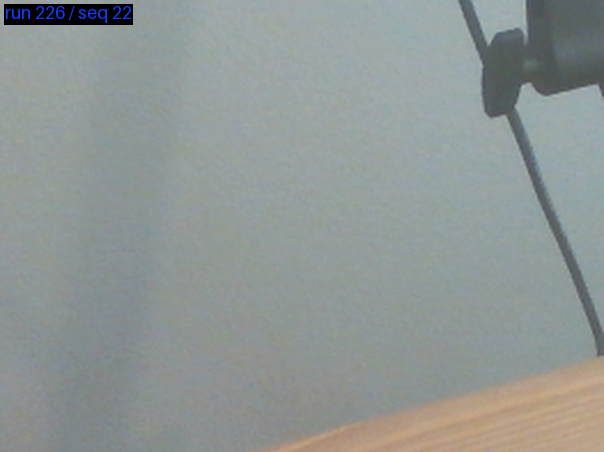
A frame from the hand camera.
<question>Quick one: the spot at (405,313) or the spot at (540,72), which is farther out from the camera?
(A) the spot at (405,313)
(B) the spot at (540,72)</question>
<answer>A</answer>
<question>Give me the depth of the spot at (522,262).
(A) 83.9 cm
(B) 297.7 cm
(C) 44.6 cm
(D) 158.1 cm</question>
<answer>A</answer>
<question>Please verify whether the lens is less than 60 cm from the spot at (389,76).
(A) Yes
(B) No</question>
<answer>B</answer>
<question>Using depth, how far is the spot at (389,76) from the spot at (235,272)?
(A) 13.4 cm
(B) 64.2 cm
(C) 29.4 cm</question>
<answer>A</answer>
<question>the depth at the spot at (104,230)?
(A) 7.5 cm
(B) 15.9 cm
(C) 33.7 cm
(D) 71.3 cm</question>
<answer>D</answer>
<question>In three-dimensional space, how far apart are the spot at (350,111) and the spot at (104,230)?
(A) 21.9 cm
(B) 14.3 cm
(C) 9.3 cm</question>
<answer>B</answer>
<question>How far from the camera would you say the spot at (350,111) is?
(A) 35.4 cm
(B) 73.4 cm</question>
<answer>B</answer>
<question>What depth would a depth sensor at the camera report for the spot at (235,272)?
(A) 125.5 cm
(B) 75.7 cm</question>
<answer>B</answer>
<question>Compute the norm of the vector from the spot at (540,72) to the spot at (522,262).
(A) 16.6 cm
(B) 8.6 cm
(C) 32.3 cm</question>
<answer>C</answer>
